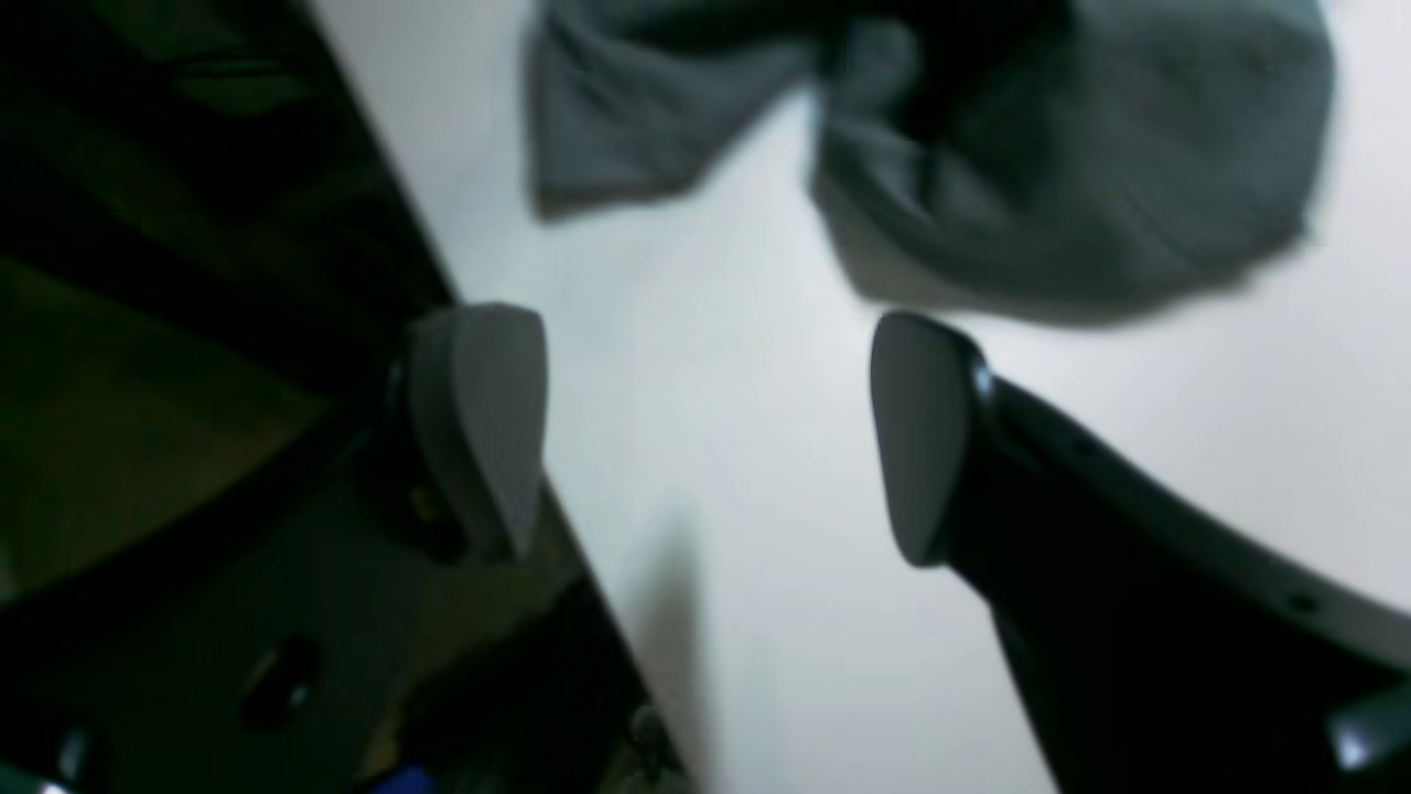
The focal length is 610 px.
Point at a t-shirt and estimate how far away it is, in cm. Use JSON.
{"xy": [1048, 164], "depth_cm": 17.5}
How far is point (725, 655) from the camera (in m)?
0.18
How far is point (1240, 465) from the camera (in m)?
0.18
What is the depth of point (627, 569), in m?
0.18
